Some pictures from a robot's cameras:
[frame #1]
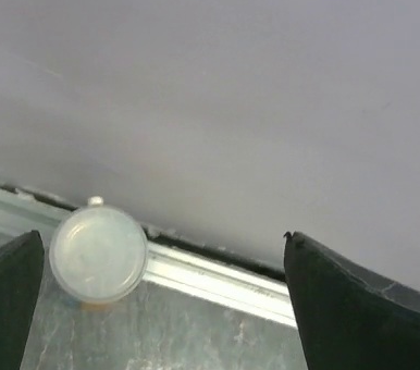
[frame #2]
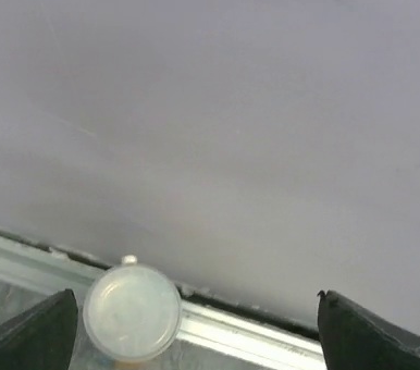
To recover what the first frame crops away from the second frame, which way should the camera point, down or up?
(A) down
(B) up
B
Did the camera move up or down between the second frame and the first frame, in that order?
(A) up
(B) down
B
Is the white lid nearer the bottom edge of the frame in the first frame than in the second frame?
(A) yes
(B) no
B
